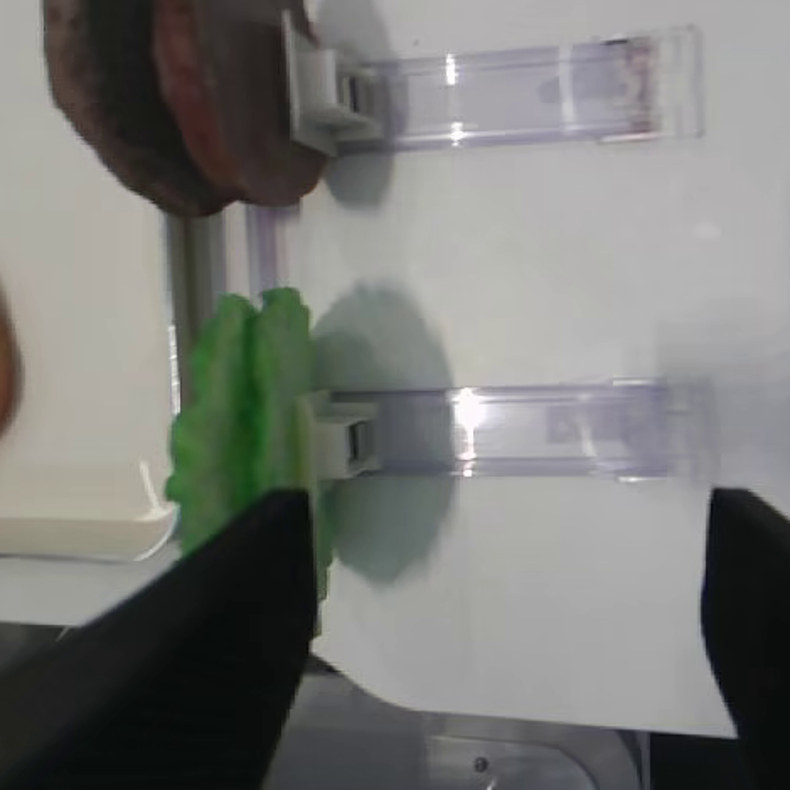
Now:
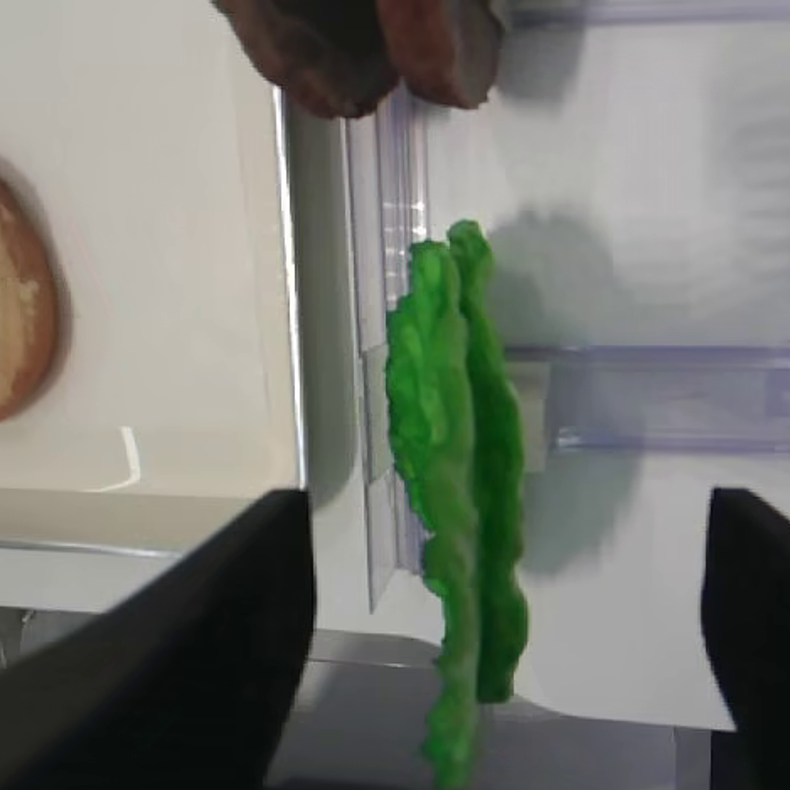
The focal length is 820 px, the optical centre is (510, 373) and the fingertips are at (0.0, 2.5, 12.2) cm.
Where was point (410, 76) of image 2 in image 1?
[215, 183]
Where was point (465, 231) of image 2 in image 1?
[284, 293]
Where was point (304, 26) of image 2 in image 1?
[153, 154]
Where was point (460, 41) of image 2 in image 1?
[252, 159]
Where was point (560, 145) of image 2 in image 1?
[382, 238]
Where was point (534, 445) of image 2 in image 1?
[337, 455]
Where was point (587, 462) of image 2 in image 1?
[410, 485]
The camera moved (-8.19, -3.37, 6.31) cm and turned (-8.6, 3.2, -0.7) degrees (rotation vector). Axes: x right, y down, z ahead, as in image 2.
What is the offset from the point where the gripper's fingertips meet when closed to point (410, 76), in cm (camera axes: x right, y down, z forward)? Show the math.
In image 1: (215, 183)
Lens distortion: small
Corrected for the turn = (215, 183) rotated by (8.6, -3.2, 0.7) degrees = (149, 37)
Parallax in x = 149 - 410 = -261 px
Pixels from centre = 149 - 510 = -361 px
Depth = (focal length * move right - pixels from centre * move ahead) / parallax = (820 * (-8.19) - (-361) * 6.31) / (-261) = (-6715.8 - (-2277.91)) / (-261) = -4437.89 / (-261) = 17.0 cm
Right of the camera = (x - centre x) * depth / focal length = (410 - 510) * 17.0 / 820 = -2.1 cm
Down from the camera = (y - centre y) * depth / focal length = (76 - 373) * 17.0 / 820 = -6.2 cm
Offset = (right, down, depth) - fingertips = (-2.1, -6.2, 17.0) - (0.0, 2.5, 12.2) = (-2.1, -8.7, 4.8) cm
Between the fingers? no
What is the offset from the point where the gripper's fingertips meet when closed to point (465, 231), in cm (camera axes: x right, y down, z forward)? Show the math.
In image 1: (284, 293)
Lens distortion: small
Corrected for the turn = (284, 293) rotated by (8.6, -3.2, 0.7) degrees = (229, 160)
Parallax in x = 229 - 465 = -236 px
Pixels from centre = 229 - 510 = -281 px
Depth = (focal length * move right - pixels from centre * move ahead) / parallax = (820 * (-8.19) - (-281) * 6.31) / (-236) = (-6715.8 - (-1773.11)) / (-236) = -4942.69 / (-236) = 20.9 cm
Right of the camera = (x - centre x) * depth / focal length = (465 - 510) * 20.9 / 820 = -1.1 cm
Down from the camera = (y - centre y) * depth / focal length = (231 - 373) * 20.9 / 820 = -3.6 cm
Offset = (right, down, depth) - fingertips = (-1.1, -3.6, 20.9) - (0.0, 2.5, 12.2) = (-1.1, -6.1, 8.7) cm
Between the fingers? no
